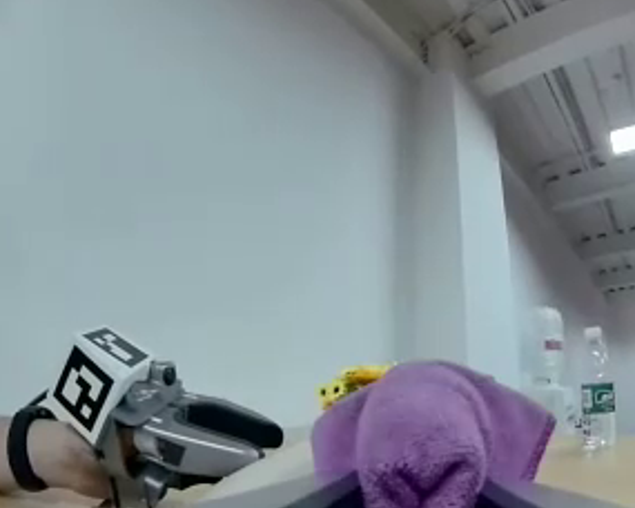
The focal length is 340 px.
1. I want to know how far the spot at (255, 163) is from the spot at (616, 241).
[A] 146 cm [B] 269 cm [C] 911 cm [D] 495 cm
D
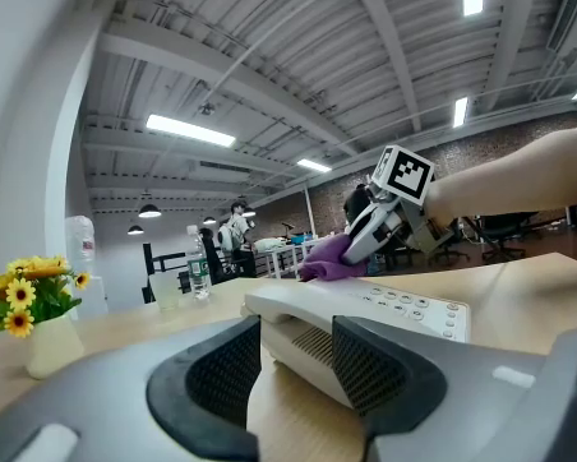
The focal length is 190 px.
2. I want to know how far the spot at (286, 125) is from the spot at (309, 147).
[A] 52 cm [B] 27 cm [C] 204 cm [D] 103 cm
D
